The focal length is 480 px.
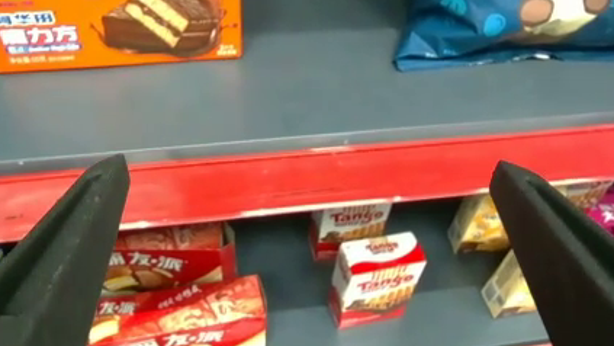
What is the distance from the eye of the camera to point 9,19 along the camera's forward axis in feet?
1.011

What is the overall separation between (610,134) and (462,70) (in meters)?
0.111

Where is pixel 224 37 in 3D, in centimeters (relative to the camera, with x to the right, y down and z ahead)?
(-6.5, -10.4, 36.6)

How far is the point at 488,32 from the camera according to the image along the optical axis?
1.150 feet

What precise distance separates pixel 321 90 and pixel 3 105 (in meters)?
0.220

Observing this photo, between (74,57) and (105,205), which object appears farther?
(74,57)

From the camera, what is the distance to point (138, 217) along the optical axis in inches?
11.65

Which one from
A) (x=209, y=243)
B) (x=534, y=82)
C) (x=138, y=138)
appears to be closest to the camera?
(x=138, y=138)

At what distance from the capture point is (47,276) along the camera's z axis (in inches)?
3.09

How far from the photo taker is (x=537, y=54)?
385 mm

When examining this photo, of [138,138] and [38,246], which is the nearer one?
[38,246]

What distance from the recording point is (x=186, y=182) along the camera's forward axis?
0.960 ft

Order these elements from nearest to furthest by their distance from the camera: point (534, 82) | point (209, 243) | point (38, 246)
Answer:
point (38, 246)
point (534, 82)
point (209, 243)

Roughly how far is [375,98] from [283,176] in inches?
3.63

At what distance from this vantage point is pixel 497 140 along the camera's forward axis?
1.076 ft

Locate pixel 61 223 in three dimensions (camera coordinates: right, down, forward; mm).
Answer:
(-48, 10, 90)

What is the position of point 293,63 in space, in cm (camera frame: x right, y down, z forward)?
(-1.1, -8.5, 37.3)

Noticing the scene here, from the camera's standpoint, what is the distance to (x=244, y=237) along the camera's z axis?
2.469 feet

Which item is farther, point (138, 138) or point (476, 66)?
point (476, 66)

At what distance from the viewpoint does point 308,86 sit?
13.82 inches

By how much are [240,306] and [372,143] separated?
0.327 m

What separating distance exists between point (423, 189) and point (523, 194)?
0.749ft
